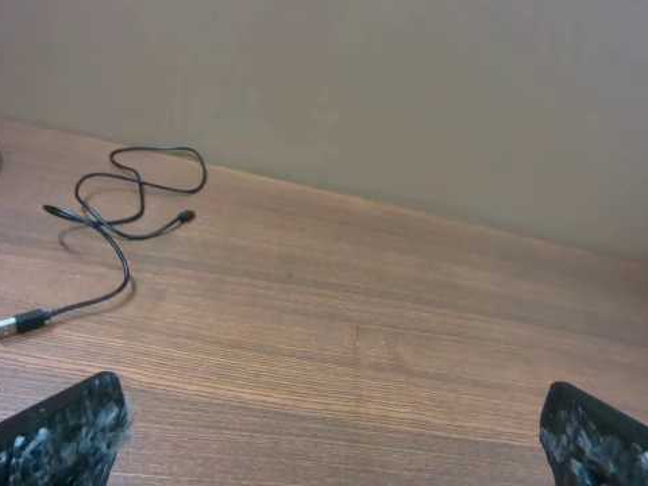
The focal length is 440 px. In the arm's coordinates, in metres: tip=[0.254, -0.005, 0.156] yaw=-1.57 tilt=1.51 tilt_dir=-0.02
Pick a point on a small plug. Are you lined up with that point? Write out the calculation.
Small plug: at (29, 321)
Spot straight below the gripper: below the picture
Error right in the picture: about -0.178 m
Error up in the picture: about 0.165 m
Picture right, in the arm's axes = (cos(yaw), sin(yaw)) = (cos(-1.57), sin(-1.57)) = (0.001, -1.000)
Picture up, in the arm's axes = (-sin(yaw), cos(yaw)) = (1.000, 0.001)
Move = error right * picture right + error up * picture up = -0.178 * (0.001, -1.000) + 0.165 * (1.000, 0.001) = (0.165, 0.178) m
Target = tip + move = (0.254, -0.005) + (0.165, 0.178) = (0.419, 0.173) m
Length of the move = sqrt(0.165^2 + 0.178^2) = 0.243 m
Lined up (within 0.02 m)? 0.243 >= 0.02, so no
